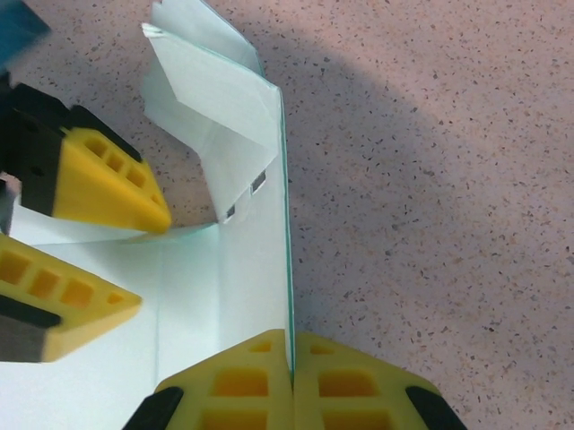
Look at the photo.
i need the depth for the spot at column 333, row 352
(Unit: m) The depth is 0.077 m.
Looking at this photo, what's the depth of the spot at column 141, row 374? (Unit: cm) 20.2 cm, roughly.
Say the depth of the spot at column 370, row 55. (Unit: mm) About 253 mm from the camera.
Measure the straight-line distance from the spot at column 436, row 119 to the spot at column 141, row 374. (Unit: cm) Best guess: 24.8 cm.
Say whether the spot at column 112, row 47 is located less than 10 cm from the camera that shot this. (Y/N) N
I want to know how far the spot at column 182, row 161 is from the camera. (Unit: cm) Somewhere near 23.5 cm.
